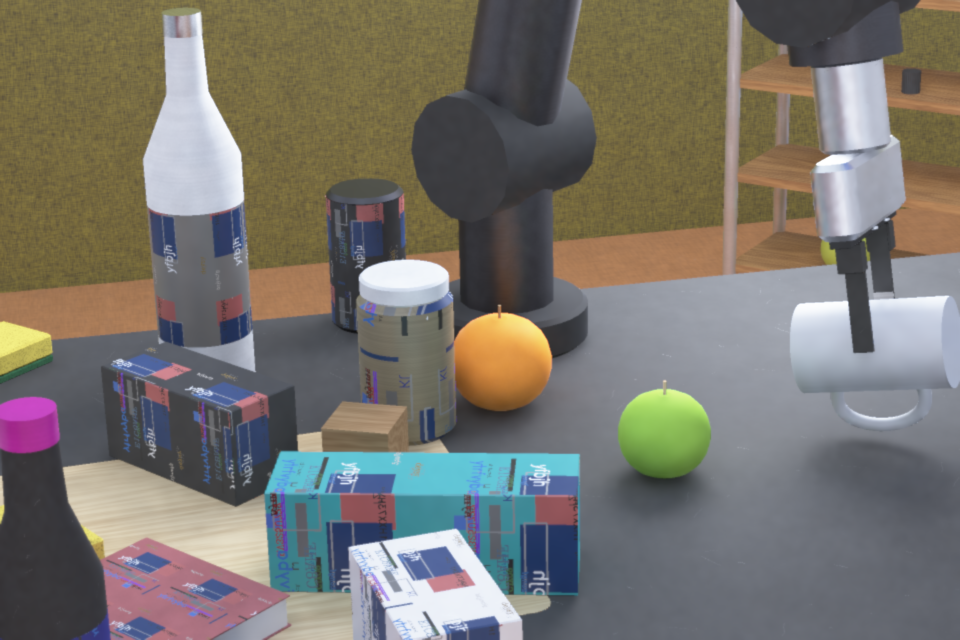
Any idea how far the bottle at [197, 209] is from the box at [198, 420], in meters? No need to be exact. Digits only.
0.2
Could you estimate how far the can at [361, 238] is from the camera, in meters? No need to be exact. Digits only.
1.7
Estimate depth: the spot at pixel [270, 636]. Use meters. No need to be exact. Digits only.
1.2
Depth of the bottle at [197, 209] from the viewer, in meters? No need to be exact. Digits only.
1.5
